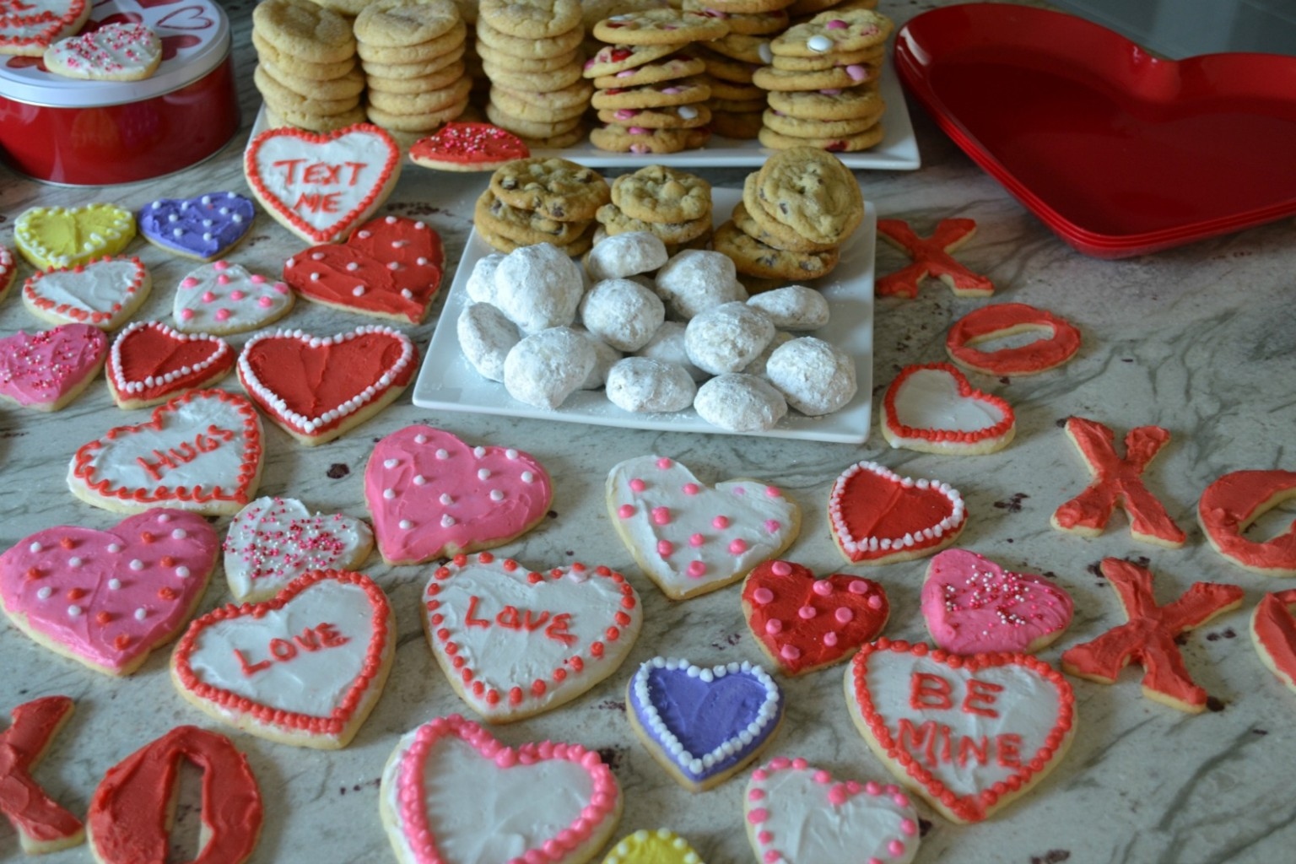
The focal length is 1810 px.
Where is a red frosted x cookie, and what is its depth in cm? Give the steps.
Position in the image: (1151, 635)
Opposite edges: (1089, 679), (1237, 585)
Apparent size = √((1237 - 1089)² + (679 - 585)²) = 175 px
Physical size ≈ 7.1 cm
Depth = focal length · physical size / apparent size = 1810 · 7.1 / 175 = 73.4 cm
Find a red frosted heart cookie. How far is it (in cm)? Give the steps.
Position in the image: (810, 614)
Opposite edges: (742, 609), (885, 621)
Apparent size = √((885 - 742)² + (621 - 609)²) = 144 px
Physical size ≈ 5.9 cm
Depth = focal length · physical size / apparent size = 1810 · 5.9 / 144 = 74.2 cm
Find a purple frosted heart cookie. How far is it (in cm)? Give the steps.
Position in the image: (703, 716)
Opposite edges: (629, 711), (778, 723)
Apparent size = √((778 - 629)² + (723 - 711)²) = 149 px
Physical size ≈ 5.8 cm
Depth = focal length · physical size / apparent size = 1810 · 5.8 / 149 = 70.5 cm
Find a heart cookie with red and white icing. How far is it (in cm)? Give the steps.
Position in the image: (962, 721)
Opposite edges: (848, 693), (1066, 750)
Apparent size = √((1066 - 848)² + (750 - 693)²) = 225 px
Physical size ≈ 8.8 cm
Depth = focal length · physical size / apparent size = 1810 · 8.8 / 225 = 70.8 cm
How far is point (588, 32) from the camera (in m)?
0.971
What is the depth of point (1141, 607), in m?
0.747
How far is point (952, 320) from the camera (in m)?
0.900
